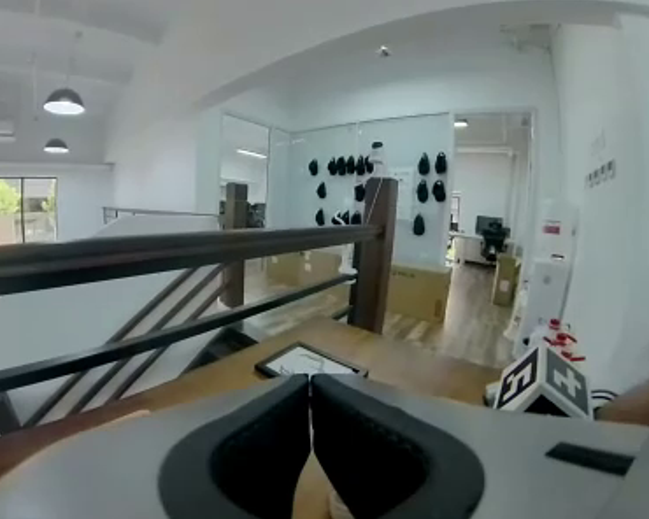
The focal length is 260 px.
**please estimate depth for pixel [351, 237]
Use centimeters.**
Depth: 115.3 centimeters.

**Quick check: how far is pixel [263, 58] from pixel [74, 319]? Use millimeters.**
2277 millimeters or so.

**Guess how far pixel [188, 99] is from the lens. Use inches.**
Maybe 90.3 inches.

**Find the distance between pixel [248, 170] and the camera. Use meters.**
Estimated at 3.903 meters.

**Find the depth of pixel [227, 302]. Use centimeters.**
233.9 centimeters or so.

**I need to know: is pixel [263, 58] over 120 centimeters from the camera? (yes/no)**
yes

